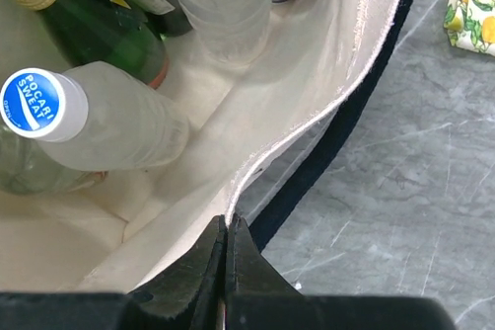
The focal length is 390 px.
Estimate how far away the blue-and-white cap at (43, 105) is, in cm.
16.6
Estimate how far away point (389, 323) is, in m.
0.032
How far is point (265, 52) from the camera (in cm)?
34.6
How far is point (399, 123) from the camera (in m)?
0.359
